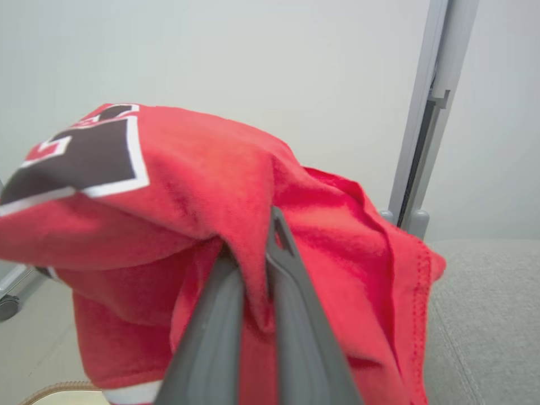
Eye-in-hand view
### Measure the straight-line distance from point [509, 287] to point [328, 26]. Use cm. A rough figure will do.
45 cm

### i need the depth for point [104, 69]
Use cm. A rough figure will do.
51 cm

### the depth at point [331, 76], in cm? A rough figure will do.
50 cm

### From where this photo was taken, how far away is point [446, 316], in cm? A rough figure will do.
28 cm

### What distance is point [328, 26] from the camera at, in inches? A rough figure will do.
18 in

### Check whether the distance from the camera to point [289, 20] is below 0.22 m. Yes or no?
no

